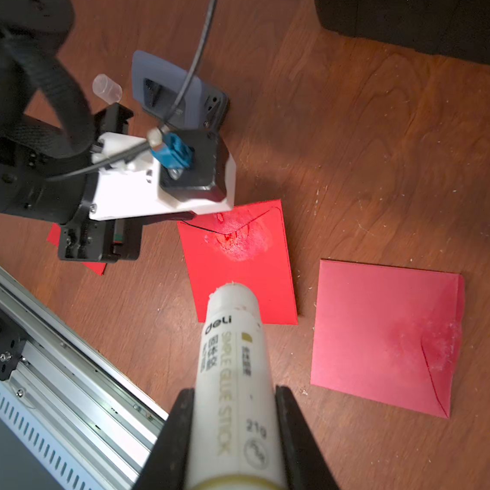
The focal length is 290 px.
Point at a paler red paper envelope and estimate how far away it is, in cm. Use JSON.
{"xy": [389, 313], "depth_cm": 25.9}
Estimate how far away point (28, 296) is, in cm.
43.5
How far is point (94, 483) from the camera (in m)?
0.368
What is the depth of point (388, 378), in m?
0.262
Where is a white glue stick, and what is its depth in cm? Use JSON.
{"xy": [234, 458], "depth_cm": 6.0}
